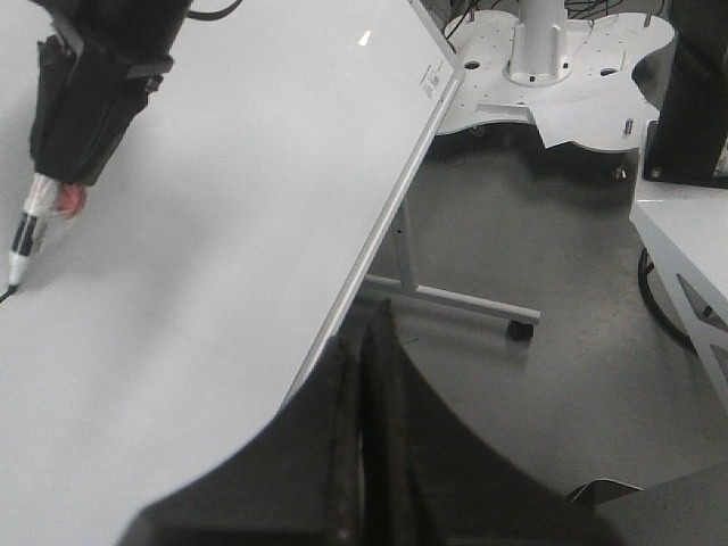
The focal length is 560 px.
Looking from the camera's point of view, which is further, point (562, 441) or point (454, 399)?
point (454, 399)

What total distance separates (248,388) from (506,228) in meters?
1.249

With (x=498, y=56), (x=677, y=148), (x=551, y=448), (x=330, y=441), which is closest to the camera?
(x=330, y=441)

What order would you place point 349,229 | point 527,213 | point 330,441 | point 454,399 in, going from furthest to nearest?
point 527,213, point 454,399, point 349,229, point 330,441

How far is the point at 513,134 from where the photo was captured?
1.844 meters

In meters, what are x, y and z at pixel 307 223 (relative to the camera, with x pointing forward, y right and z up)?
(0.524, -0.054, 0.023)

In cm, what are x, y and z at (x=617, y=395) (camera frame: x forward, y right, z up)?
(120.8, 54.2, -31.7)

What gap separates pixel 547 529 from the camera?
58 mm

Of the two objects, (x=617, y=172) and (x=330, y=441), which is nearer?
(x=330, y=441)

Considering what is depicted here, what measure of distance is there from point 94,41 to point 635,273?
141.0 centimetres

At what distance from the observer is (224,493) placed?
6.3 centimetres

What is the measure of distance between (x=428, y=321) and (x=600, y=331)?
1.321 feet

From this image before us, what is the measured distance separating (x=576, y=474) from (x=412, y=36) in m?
0.896

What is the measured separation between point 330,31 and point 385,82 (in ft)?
0.290

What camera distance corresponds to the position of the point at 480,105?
5.659 ft

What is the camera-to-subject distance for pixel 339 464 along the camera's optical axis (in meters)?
0.073

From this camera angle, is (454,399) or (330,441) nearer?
(330,441)

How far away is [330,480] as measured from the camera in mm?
67

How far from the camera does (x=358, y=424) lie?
10.0 centimetres

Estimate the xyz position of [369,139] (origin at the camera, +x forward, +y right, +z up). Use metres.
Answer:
(0.600, 0.004, 0.117)

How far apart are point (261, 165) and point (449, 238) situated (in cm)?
115.3

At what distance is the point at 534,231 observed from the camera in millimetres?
1560

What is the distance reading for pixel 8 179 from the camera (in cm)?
36.0
